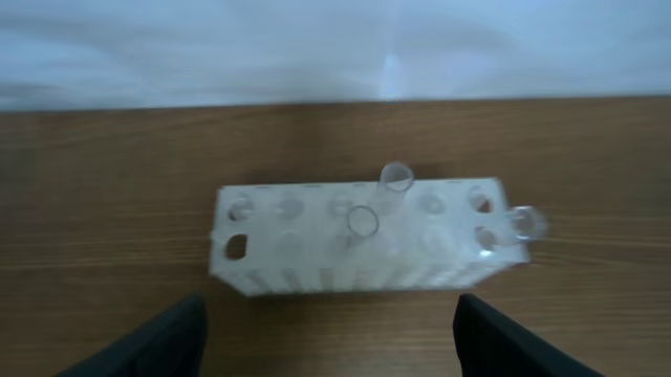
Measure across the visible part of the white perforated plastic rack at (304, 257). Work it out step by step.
True size: about 18.3 cm
Edges: (213, 241), (518, 230)
Apparent size = sqrt((518 - 213)^2 + (241 - 230)^2) = 305 px
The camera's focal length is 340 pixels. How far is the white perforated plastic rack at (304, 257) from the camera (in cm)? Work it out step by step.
Depth = focal length * true size / apparent size = 340 * 18.3 / 305 = 20.4 cm
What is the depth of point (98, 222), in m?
0.30
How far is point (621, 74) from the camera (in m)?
0.34
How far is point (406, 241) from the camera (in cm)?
20.0
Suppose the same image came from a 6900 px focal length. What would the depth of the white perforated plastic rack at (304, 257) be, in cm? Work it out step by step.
Depth = focal length * true size / apparent size = 6900 * 18.3 / 305 = 414.0 cm
